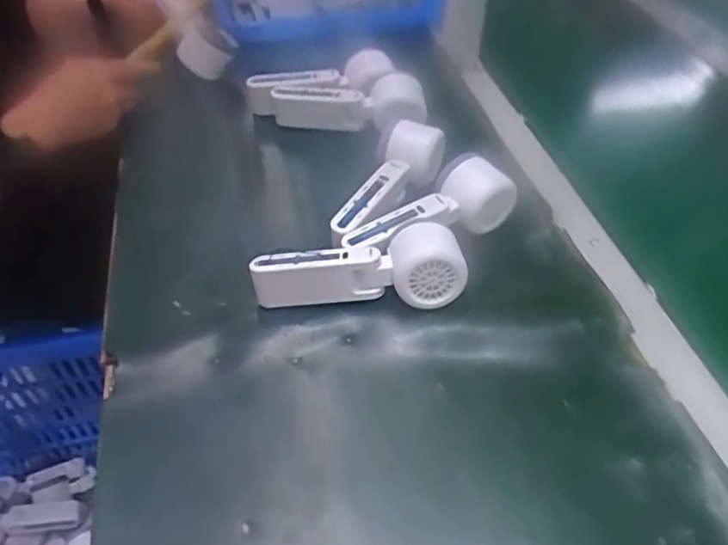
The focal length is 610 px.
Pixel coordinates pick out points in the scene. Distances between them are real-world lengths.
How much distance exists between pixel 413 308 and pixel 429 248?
49 millimetres

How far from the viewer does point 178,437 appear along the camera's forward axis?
0.40 m

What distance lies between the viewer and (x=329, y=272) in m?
0.46

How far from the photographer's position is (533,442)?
1.309 ft

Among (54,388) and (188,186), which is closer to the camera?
(188,186)

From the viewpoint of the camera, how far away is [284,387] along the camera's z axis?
1.411ft

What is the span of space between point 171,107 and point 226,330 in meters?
0.23

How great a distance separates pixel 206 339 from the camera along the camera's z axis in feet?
1.50

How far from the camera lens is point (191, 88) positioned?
0.56 meters

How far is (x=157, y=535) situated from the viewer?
366mm

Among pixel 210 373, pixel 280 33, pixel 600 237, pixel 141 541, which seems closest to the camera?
pixel 141 541

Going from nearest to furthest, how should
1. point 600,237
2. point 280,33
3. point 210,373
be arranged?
point 210,373 < point 600,237 < point 280,33

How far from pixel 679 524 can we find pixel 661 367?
0.380ft

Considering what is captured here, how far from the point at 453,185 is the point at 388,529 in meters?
0.29

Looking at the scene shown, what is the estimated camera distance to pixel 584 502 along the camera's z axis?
0.38 meters

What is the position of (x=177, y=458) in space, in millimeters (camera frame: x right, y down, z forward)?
(-121, 121, 395)

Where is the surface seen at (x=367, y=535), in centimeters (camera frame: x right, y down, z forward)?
(0.2, 16.1, 37.0)

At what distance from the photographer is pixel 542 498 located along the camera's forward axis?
0.38 metres

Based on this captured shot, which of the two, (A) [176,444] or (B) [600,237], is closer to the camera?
(A) [176,444]

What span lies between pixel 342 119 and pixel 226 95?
11.6 cm

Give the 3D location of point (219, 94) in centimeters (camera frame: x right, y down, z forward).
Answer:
(-14.0, -17.1, 58.6)

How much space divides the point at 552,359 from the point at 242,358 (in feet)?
0.75
